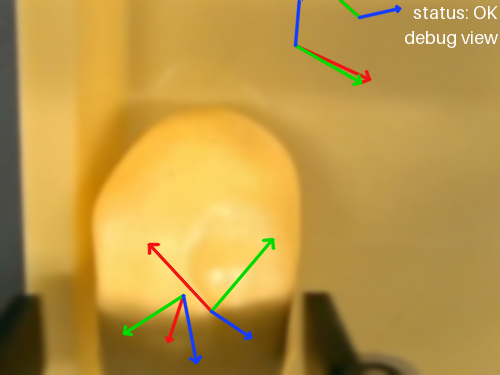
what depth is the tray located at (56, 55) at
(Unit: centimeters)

Roughly 14.6 cm.

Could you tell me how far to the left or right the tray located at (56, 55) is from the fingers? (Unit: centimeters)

2.8 cm left.

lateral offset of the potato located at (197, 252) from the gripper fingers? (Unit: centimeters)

About 0.7 cm right.

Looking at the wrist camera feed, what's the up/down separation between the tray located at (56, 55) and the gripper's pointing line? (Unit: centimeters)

8.0 cm up relative to the gripper axis.

